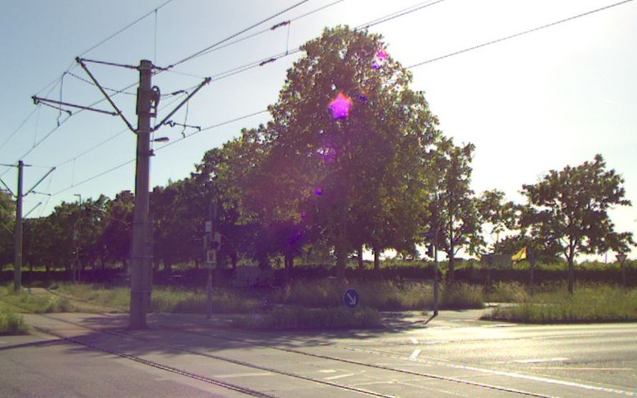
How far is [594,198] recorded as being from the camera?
47.6 m

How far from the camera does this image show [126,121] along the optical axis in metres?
19.0

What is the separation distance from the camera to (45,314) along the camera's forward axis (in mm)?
20893

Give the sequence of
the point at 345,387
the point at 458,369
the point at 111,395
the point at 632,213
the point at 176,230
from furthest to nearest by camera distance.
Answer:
the point at 176,230, the point at 632,213, the point at 458,369, the point at 345,387, the point at 111,395

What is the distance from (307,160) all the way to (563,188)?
23335 millimetres

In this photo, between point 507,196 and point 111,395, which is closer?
point 111,395

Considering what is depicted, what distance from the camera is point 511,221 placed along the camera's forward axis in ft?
171

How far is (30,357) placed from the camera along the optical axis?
11.2 m

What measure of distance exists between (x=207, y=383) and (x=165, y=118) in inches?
449

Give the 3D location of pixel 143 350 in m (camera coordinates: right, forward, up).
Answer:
(-3.19, 12.77, -2.62)

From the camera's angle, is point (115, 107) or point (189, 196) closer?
point (115, 107)

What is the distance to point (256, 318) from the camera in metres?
19.6

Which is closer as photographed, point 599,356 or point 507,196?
point 599,356

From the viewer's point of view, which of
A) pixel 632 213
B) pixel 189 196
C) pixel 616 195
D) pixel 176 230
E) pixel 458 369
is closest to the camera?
pixel 458 369

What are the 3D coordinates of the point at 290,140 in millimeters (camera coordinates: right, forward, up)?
(-1326, 33036, 2473)

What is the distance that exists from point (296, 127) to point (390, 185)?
543cm

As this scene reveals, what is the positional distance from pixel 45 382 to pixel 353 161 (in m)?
24.4

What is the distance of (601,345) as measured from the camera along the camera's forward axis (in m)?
16.3

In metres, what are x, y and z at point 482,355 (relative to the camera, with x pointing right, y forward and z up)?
(3.07, 13.66, -2.84)

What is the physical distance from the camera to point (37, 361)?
420 inches

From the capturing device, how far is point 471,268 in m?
55.1

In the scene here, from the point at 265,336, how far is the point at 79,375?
678 centimetres

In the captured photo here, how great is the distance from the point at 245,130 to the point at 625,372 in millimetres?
24190
